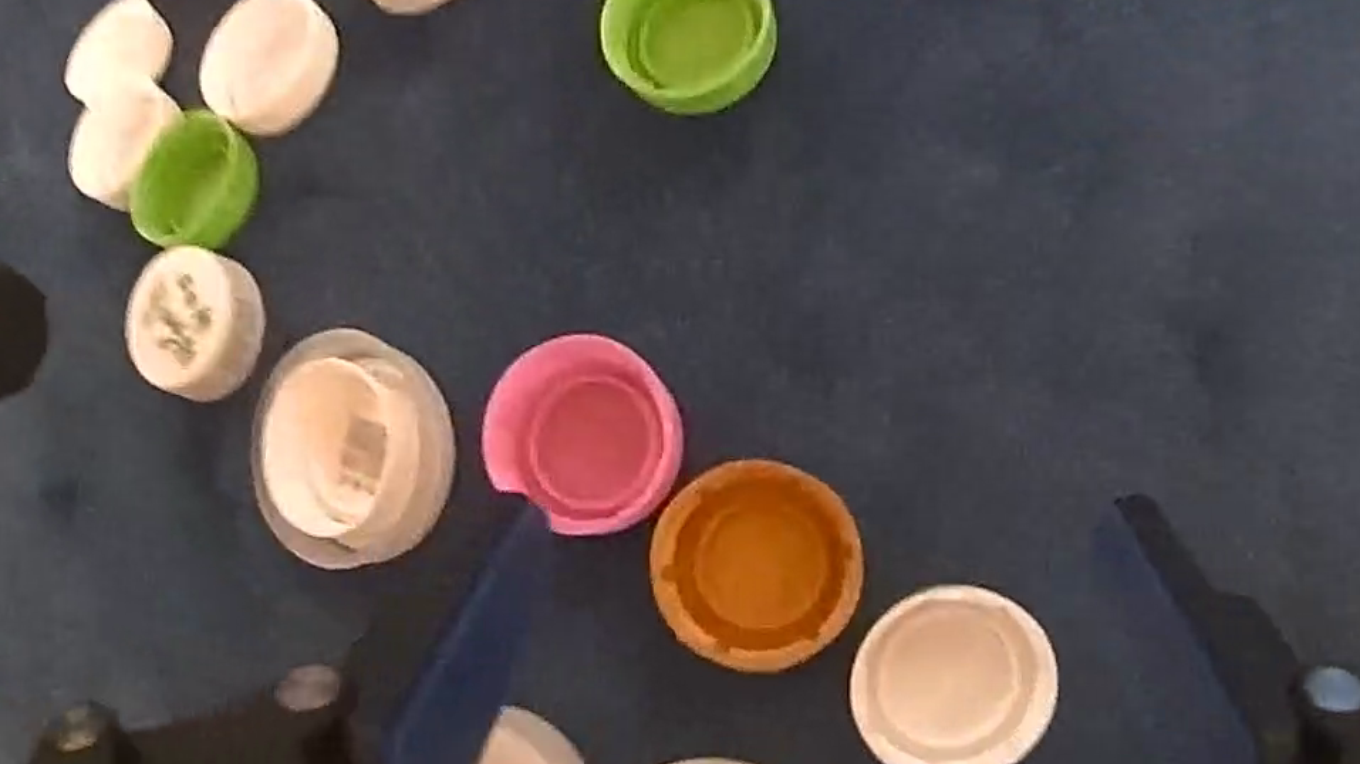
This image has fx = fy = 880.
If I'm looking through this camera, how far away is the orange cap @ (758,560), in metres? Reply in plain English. The distance from the camera to the orange cap @ (758,560) is 0.123 metres.
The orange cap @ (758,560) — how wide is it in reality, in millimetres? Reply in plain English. The real width of the orange cap @ (758,560) is roughly 31 millimetres.
